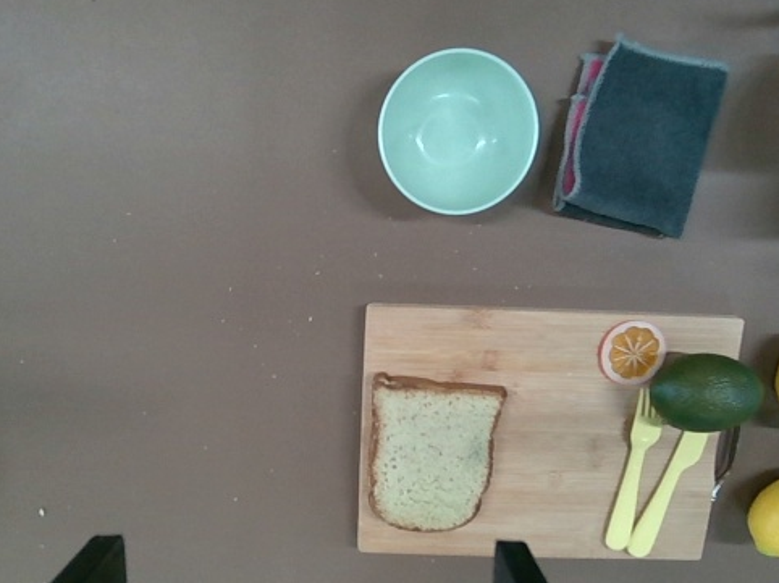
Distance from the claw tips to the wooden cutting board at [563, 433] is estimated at forty-five centimetres.
